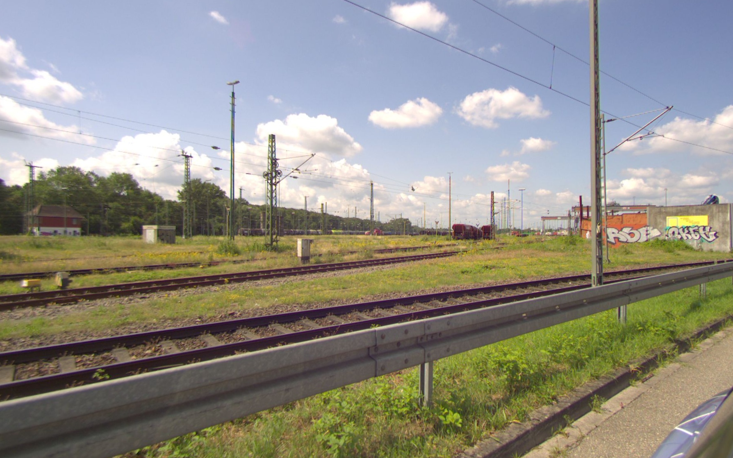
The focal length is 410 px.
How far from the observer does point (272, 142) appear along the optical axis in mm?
31653

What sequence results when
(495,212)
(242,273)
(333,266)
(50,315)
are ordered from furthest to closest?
1. (495,212)
2. (333,266)
3. (242,273)
4. (50,315)

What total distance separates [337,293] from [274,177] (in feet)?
74.5

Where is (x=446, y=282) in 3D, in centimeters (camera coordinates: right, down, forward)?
(259, 166, 1327)

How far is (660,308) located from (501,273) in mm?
8187

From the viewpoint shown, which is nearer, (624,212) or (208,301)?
(208,301)

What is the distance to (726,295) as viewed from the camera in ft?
25.9

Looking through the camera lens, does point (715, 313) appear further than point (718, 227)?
No

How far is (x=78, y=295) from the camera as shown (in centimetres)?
1138

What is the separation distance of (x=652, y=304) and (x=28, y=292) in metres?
15.3

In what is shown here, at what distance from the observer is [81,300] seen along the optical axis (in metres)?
10.1

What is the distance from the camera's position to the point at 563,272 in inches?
658

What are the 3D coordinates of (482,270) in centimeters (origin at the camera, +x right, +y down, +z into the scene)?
(455, 156, 1611)

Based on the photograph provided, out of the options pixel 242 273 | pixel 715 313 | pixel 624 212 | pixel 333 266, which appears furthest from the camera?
pixel 624 212

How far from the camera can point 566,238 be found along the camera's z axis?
43.0m

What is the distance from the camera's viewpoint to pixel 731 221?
3379cm

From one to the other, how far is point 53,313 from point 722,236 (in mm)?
44530

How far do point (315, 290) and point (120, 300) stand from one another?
5.04 m

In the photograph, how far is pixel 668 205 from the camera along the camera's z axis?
3751 cm

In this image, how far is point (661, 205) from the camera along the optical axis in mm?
38012

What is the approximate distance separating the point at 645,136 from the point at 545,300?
14346 mm

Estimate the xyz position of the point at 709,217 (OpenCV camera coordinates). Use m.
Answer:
(29.17, -0.93, 34.98)

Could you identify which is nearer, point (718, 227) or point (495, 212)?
point (718, 227)
